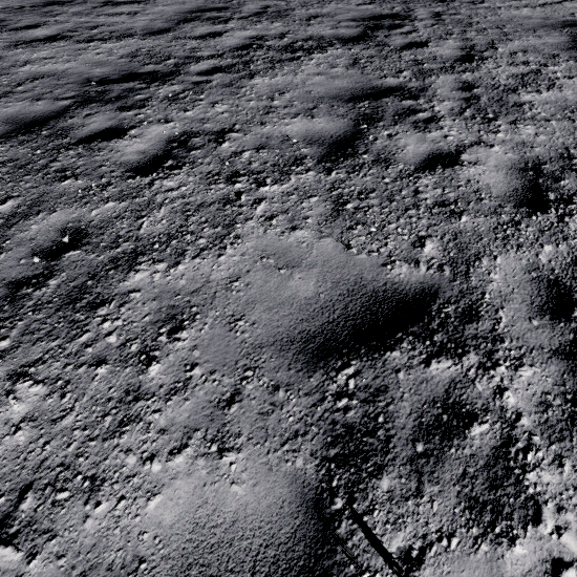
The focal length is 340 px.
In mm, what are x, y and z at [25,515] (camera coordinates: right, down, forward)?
(-1359, 1171, 1857)

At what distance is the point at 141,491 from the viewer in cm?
189

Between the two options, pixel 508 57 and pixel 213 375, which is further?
pixel 508 57

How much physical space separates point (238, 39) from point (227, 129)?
3716 mm

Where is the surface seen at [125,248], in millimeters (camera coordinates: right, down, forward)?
(-1429, -364, 2995)

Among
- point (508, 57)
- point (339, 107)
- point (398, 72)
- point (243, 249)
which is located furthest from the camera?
point (508, 57)

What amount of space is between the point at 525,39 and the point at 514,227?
6095mm

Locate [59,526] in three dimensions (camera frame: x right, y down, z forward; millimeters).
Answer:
(-1166, 1206, 1823)

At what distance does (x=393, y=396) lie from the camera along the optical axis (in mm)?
2131

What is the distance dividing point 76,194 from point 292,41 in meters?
5.40

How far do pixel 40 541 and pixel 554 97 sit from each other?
286 inches

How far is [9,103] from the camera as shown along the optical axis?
4.98 m

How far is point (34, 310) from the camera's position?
8.60ft

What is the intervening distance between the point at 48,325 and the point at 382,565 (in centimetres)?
259

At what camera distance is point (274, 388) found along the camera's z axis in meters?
2.19

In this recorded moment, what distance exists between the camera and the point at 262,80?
5.26 meters

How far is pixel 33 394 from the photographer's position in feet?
7.33

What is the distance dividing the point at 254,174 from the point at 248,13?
21.8ft

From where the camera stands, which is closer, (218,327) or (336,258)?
(218,327)

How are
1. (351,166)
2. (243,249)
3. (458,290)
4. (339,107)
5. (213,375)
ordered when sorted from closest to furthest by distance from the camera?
(213,375) → (458,290) → (243,249) → (351,166) → (339,107)

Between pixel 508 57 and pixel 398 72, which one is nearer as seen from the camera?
pixel 398 72

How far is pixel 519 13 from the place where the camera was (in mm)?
7398

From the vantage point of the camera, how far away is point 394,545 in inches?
67.2
